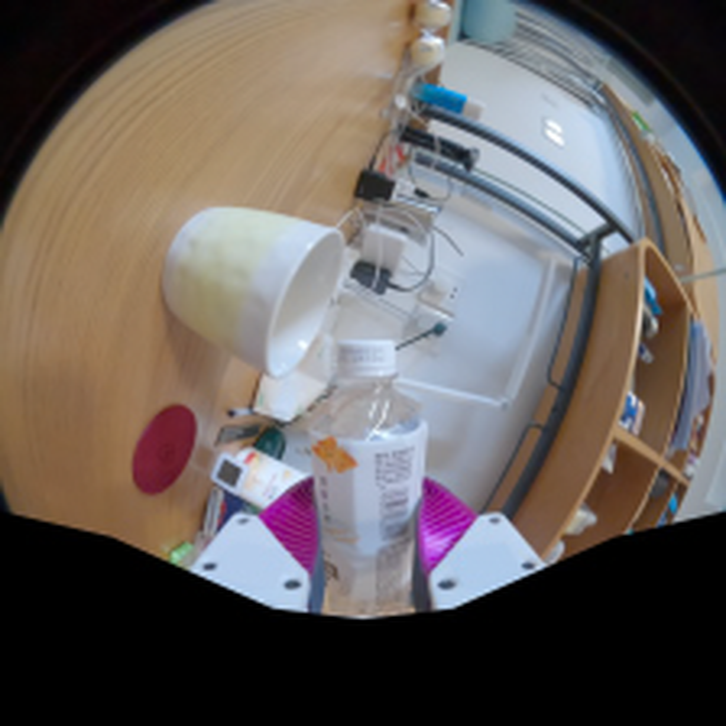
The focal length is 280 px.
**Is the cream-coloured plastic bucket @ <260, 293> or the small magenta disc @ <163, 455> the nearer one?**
The cream-coloured plastic bucket, it seems.

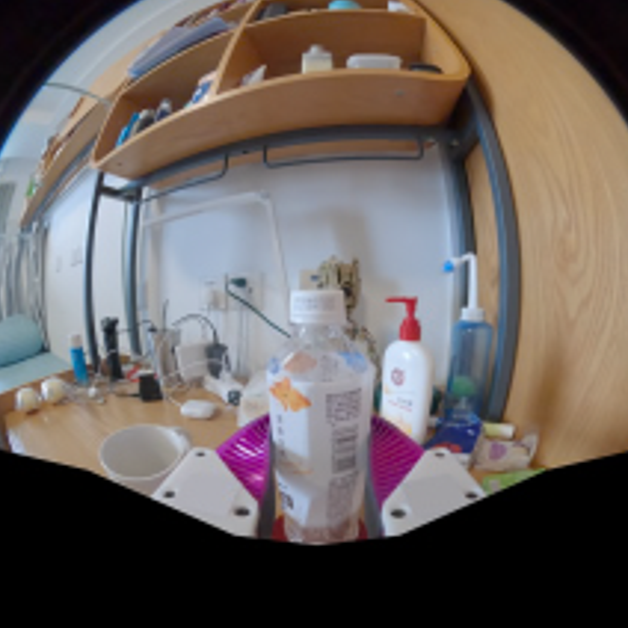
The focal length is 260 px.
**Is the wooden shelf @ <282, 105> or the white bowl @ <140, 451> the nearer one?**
The white bowl, it seems.

